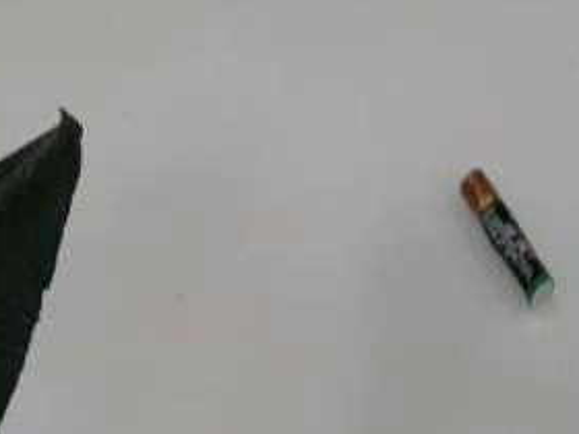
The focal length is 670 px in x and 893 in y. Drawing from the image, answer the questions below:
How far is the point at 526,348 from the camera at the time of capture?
0.22 meters

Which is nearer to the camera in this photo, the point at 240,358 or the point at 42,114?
the point at 240,358

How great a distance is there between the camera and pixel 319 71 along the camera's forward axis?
0.949 feet

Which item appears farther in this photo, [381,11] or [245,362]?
[381,11]

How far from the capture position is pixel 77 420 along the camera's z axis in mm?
225

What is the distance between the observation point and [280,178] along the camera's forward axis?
10.34 inches

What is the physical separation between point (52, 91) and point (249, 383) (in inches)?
5.93

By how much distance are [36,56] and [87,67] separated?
2.9 centimetres

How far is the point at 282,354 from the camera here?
227 millimetres

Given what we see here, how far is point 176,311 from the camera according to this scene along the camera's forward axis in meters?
0.24

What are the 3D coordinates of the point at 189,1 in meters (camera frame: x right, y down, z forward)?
(-0.049, -0.080, 0.325)

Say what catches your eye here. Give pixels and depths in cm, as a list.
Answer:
- small battery (507, 238): 23.1 cm

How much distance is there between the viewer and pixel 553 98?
0.866 ft

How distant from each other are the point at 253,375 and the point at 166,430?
0.100ft

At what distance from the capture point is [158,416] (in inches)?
8.73

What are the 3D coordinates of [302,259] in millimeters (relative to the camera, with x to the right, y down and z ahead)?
(5, 11, 244)

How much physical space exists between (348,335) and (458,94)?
0.10 metres

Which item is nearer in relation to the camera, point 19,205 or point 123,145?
point 19,205
